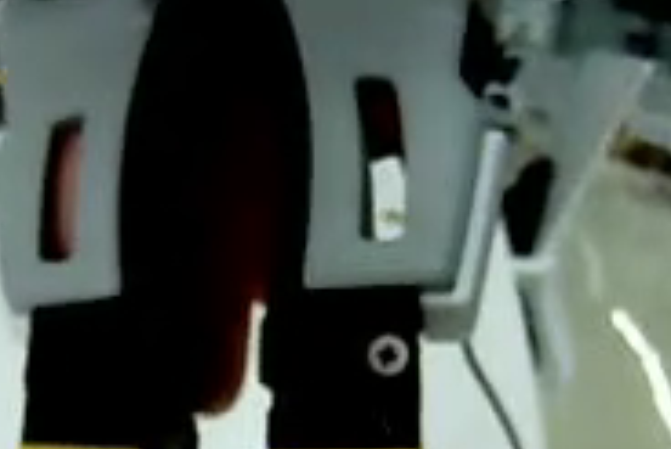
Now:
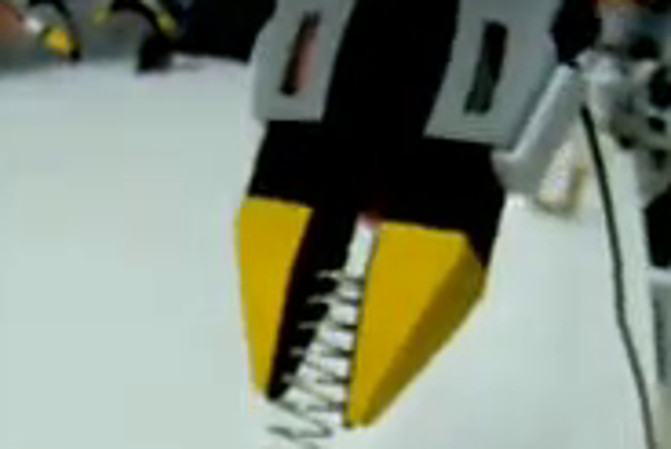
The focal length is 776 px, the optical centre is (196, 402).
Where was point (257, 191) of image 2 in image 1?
moved
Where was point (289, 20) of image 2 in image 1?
moved
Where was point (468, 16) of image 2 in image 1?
moved
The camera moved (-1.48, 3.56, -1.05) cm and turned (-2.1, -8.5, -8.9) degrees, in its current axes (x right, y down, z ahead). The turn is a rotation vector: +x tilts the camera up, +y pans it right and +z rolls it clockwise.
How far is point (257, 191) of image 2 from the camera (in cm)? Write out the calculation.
Same point in image 1: it moved, so can't triangulate
Depth by eye ≈ 18.5 cm
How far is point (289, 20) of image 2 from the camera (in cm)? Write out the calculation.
Same point in image 1: it moved, so can't triangulate
Depth by eye ≈ 18.5 cm
